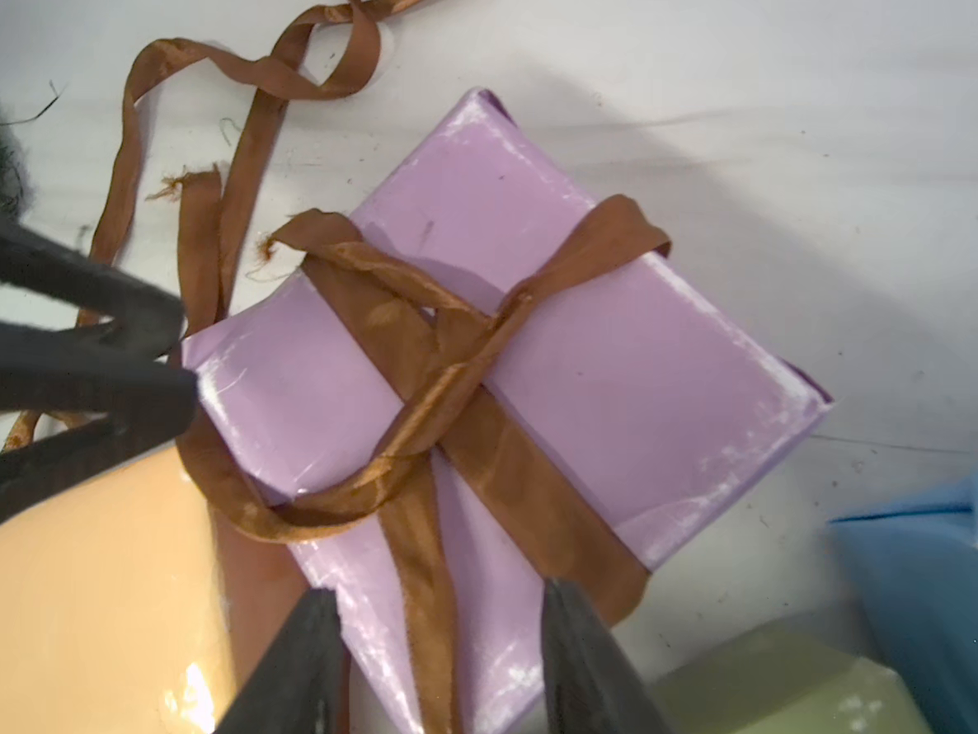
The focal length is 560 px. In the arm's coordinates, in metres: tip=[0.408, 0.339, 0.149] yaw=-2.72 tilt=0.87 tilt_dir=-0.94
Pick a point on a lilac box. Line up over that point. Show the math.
Lilac box: at (665, 411)
Going straight down, the gripper lands at: (481, 591)
Error right in the image ≈ 0.049 m
Error up in the image ≈ 0.041 m
Image right, in the arm's axes = (cos(yaw), sin(yaw)) = (cos(-2.72), sin(-2.72)) = (-0.912, -0.409)
Image up, in the arm's axes = (-sin(yaw), cos(yaw)) = (0.409, -0.912)
Move = error right · image right + error up · image up = 0.049 · (-0.912, -0.409) + 0.041 · (0.409, -0.912) = (-0.028, -0.057) m
New position = tip + move = (0.408, 0.339) + (-0.028, -0.057) = (0.380, 0.282) m
Distance to move = √((-0.028)² + (-0.057)²) = 0.064 m
Lined up already (within 0.02 m)? 0.064 ≥ 0.02, so no
